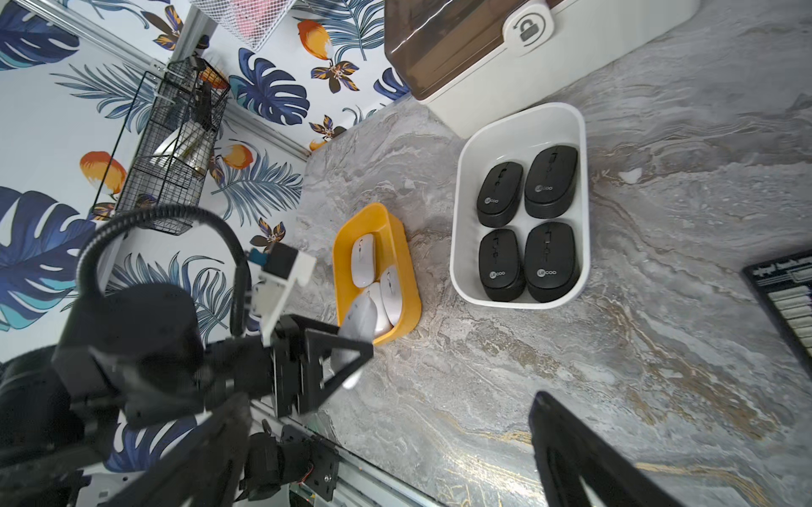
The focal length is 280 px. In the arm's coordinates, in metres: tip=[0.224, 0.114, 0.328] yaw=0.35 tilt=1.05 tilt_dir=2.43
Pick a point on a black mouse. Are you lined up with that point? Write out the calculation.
Black mouse: pixel (554, 170)
Where the gripper would land if it went straight down: (579, 388)
Error right in the image ≈ 0.030 m (measured in the arm's xy plane; from this camera angle, the point appears left of the landing spot)
Error up in the image ≈ 0.245 m
Image right, in the arm's axes = (cos(yaw), sin(yaw)) = (cos(0.35), sin(0.35)) = (0.939, 0.343)
Image up, in the arm's axes = (-sin(yaw), cos(yaw)) = (-0.343, 0.939)
Move = error right × image right + error up × image up = 0.030 × (0.939, 0.343) + 0.245 × (-0.343, 0.939) = (-0.056, 0.240) m
Goal = tip + move = (0.224, 0.114) + (-0.056, 0.240) = (0.168, 0.354) m
Length of the move = √((-0.056)² + 0.240²) = 0.246 m
Lined up (within 0.02 m)? 0.246 ≥ 0.02, so no
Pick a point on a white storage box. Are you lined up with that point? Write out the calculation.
White storage box: pixel (511, 140)
Where the gripper would land if it went straight down: (579, 388)
Error right in the image ≈ -0.013 m
Error up in the image ≈ 0.314 m
Image right, in the arm's axes = (cos(yaw), sin(yaw)) = (cos(0.35), sin(0.35)) = (0.939, 0.343)
Image up, in the arm's axes = (-sin(yaw), cos(yaw)) = (-0.343, 0.939)
Move = error right × image right + error up × image up = -0.013 × (0.939, 0.343) + 0.314 × (-0.343, 0.939) = (-0.120, 0.290) m
Goal = tip + move = (0.224, 0.114) + (-0.120, 0.290) = (0.104, 0.404) m
Length of the move = √((-0.120)² + 0.290²) = 0.314 m
Lined up (within 0.02 m)? 0.314 ≥ 0.02, so no
